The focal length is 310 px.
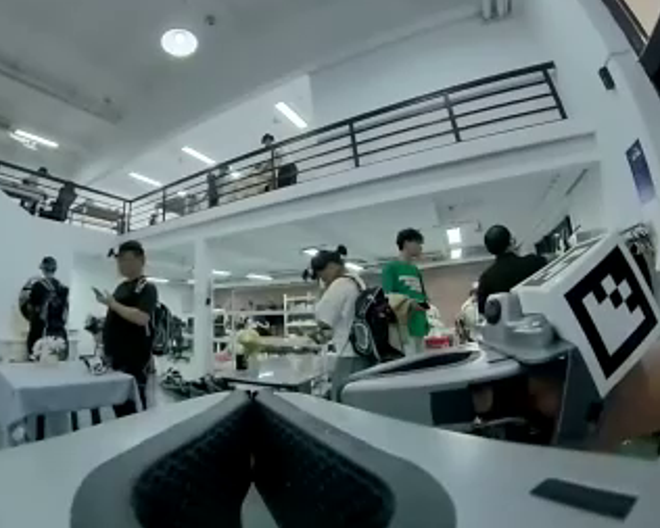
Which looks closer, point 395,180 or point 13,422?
point 13,422

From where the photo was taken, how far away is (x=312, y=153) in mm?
5183

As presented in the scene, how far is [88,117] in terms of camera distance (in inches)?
253.62

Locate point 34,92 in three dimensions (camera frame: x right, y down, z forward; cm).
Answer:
(-702.3, -423.5, 486.6)

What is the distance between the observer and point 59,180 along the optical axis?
17.034 ft

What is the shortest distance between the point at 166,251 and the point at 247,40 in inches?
197.63

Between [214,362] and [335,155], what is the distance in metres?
4.221

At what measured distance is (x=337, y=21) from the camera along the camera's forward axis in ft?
16.660

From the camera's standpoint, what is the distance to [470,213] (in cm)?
597.2

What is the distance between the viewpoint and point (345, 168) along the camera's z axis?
16.116 ft

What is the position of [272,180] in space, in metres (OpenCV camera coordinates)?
(-0.958, -1.445, 5.245)

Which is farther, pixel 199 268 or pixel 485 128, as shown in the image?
pixel 199 268

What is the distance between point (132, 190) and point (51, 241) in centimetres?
687.1

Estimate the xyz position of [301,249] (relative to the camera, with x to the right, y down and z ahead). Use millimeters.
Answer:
(-633, -333, 7218)

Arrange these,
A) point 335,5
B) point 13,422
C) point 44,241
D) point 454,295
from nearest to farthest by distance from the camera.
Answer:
point 13,422 < point 44,241 < point 335,5 < point 454,295

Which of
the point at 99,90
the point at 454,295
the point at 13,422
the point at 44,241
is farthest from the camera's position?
the point at 454,295

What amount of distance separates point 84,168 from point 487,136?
10.623m

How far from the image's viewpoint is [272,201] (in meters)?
4.853

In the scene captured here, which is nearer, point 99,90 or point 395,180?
point 395,180

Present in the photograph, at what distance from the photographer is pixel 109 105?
6283 millimetres

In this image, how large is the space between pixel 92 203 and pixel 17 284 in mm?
3878

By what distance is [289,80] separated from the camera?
5.546m

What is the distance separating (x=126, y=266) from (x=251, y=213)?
3.079 m
